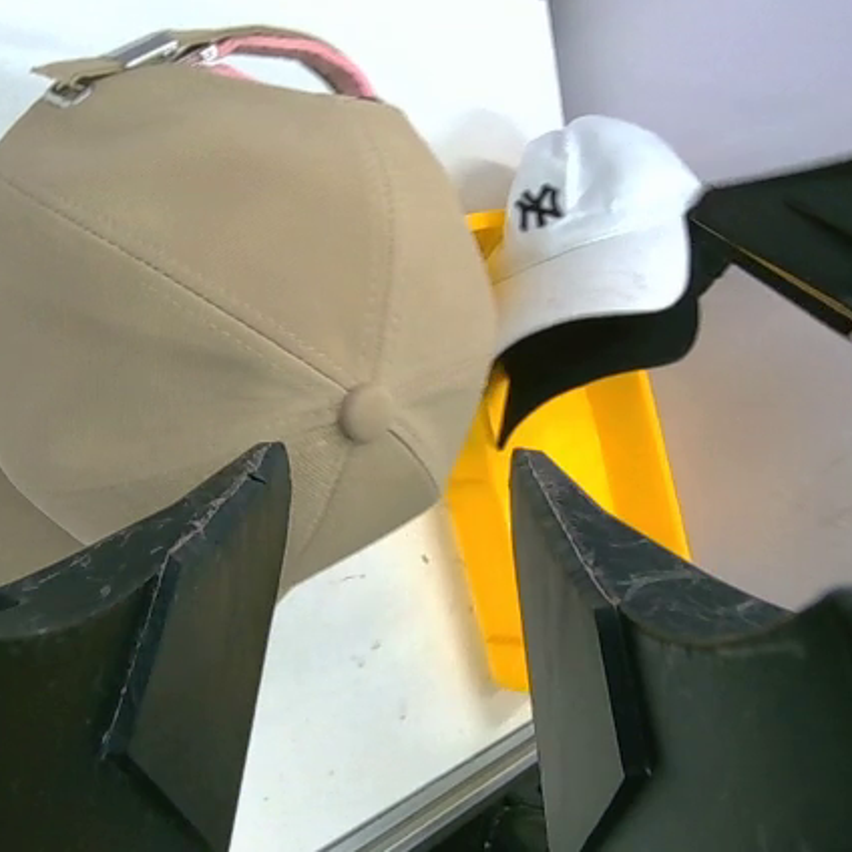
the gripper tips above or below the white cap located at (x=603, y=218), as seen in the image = below
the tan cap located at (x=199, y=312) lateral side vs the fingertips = left
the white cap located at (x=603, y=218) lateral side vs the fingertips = right
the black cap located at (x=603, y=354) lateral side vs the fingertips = right
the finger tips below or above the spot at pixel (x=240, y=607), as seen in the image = above
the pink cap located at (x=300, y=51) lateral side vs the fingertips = left
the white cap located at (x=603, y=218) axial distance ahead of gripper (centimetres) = 34.4
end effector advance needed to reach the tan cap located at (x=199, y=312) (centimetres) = 6.1
